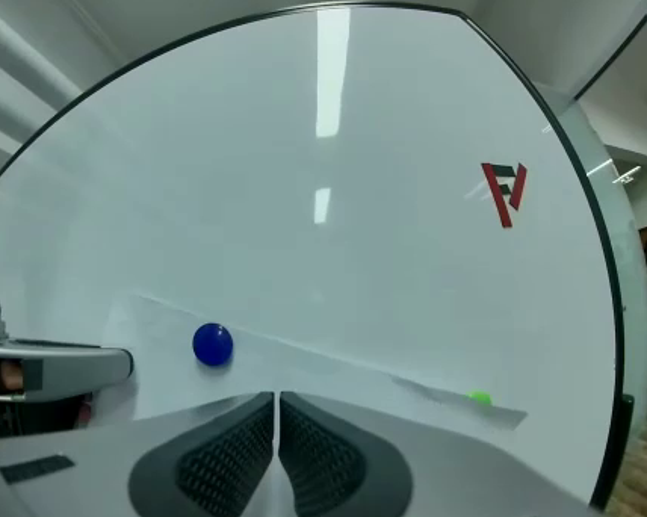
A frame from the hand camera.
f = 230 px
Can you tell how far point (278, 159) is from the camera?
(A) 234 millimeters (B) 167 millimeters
B
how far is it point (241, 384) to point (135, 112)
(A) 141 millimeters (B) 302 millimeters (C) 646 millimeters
B
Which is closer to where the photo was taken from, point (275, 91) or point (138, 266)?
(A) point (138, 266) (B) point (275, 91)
A
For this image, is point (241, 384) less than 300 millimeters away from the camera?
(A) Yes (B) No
A
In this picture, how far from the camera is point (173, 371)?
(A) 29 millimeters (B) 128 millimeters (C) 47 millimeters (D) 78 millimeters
B
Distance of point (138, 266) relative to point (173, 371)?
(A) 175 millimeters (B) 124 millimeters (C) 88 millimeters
C
